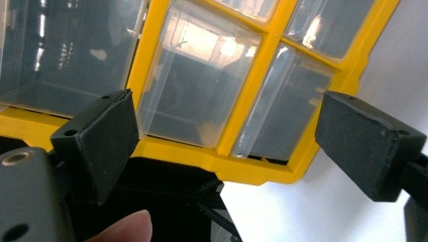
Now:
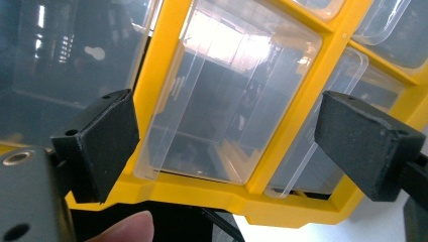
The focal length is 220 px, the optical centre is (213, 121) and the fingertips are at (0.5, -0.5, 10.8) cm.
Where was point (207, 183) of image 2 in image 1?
[185, 145]
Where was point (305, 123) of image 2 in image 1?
[255, 102]
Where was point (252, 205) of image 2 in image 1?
[220, 163]
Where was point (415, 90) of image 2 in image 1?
[341, 74]
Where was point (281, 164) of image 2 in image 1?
[240, 133]
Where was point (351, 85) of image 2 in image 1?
[289, 71]
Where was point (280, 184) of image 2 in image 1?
[241, 148]
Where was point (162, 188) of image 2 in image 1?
[150, 147]
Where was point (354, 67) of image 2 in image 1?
[289, 57]
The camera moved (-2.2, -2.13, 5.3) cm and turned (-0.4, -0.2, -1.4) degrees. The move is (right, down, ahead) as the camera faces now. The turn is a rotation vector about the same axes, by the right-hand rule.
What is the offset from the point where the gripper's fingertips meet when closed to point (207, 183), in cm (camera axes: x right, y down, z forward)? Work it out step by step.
Match in image 1: (185, 145)
Lens distortion: small
Without the rotation = (185, 145) rotated by (0.4, 0.2, 1.4) degrees = (185, 143)
Disparity in y = 143 - 183 = -40 px
Pixels from centre = 143 - 121 = 22 px
Depth = (focal length * move down - pixels from centre * move ahead) / disparity = (220 * (-2.13) - 22 * 5.3) / (-40) = (-468.6 - 116.6) / (-40) = -585.2 / (-40) = 14.6 cm
Right of the camera = (x - centre x) * depth / focal length = (207 - 213) * 14.6 / 220 = -0.4 cm
Down from the camera = (y - centre y) * depth / focal length = (183 - 121) * 14.6 / 220 = 4.1 cm
From the fingertips = (right, down, depth) - fingertips = (-0.4, 4.1, 14.6) - (0.5, -0.5, 10.8) = (-0.9, 4.6, 3.8) cm
Would the fingertips close on that exact spot? no
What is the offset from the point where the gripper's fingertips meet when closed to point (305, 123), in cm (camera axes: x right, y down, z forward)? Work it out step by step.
Match in image 1: (255, 102)
Lens distortion: small
Without the rotation = (255, 102) rotated by (0.4, 0.2, 1.4) degrees = (256, 101)
Disparity in x = 256 - 305 = -49 px
Pixels from centre = 256 - 213 = 43 px
Depth = (focal length * move right - pixels from centre * move ahead) / disparity = (220 * (-2.2) - 43 * 5.3) / (-49) = (-484 - 227.9) / (-49) = -711.9 / (-49) = 14.5 cm
Right of the camera = (x - centre x) * depth / focal length = (305 - 213) * 14.5 / 220 = 6.1 cm
Down from the camera = (y - centre y) * depth / focal length = (123 - 121) * 14.5 / 220 = 0.1 cm
From the fingertips = (right, down, depth) - fingertips = (6.1, 0.1, 14.5) - (0.5, -0.5, 10.8) = (5.6, 0.6, 3.7) cm
Would the fingertips close on that exact spot? no
